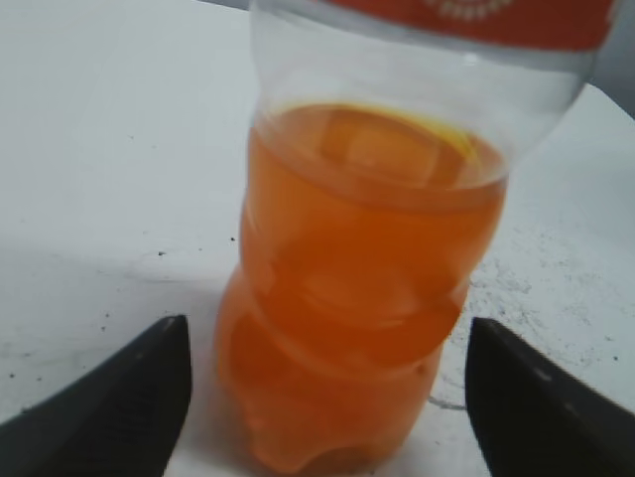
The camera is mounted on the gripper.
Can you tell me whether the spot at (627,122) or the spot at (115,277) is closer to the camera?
Should be the spot at (115,277).
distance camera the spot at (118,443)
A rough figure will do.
Looks like 8 centimeters.
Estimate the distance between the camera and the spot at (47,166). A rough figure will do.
Close to 22 centimeters.
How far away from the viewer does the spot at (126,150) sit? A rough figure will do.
It's about 24 centimeters away.
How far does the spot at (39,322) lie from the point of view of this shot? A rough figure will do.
I'd estimate 15 centimeters.
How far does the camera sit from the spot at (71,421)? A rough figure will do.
I'd estimate 7 centimeters.
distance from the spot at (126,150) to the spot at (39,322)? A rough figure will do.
I'd say 11 centimeters.
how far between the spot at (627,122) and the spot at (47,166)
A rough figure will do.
It's about 44 centimeters.
